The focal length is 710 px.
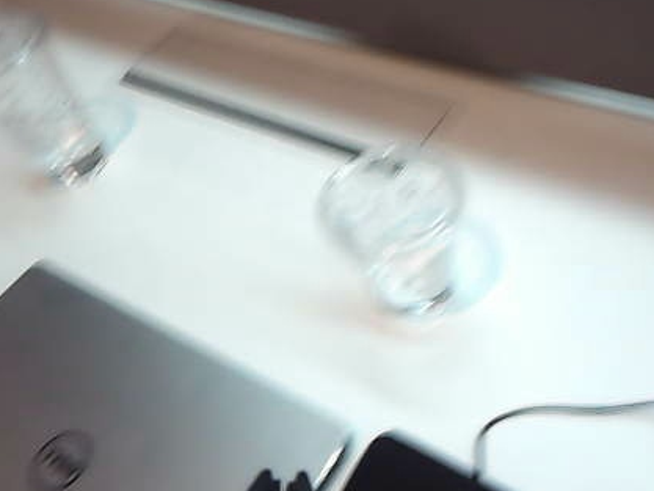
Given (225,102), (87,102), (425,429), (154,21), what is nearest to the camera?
(425,429)

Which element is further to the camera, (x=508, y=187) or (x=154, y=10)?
(x=154, y=10)

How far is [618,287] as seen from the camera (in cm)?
49.0

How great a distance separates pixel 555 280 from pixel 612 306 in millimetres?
42

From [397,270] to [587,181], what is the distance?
206 millimetres

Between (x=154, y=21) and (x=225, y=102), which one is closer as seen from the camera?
(x=225, y=102)

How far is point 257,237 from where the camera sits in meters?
0.60

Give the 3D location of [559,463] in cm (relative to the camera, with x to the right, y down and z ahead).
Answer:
(13.9, 13.0, 42.6)

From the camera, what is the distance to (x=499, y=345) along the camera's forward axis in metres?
0.48

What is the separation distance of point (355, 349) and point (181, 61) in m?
0.45

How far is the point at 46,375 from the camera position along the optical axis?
1.761 feet

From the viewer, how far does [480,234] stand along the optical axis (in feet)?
1.80

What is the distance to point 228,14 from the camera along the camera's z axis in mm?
842

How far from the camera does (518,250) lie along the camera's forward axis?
0.53 m

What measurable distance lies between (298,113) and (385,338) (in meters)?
0.28

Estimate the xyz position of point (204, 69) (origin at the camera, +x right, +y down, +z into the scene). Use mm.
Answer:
(-134, -193, 782)

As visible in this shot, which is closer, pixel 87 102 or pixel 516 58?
pixel 516 58

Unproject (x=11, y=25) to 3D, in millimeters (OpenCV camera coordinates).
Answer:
(-272, -190, 626)

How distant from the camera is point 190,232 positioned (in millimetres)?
625

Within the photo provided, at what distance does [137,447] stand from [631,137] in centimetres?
44.4

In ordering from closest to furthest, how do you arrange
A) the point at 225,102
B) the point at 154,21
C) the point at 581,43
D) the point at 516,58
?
the point at 581,43, the point at 516,58, the point at 225,102, the point at 154,21

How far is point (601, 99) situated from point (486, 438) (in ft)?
1.07

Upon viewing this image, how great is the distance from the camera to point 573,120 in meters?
0.60
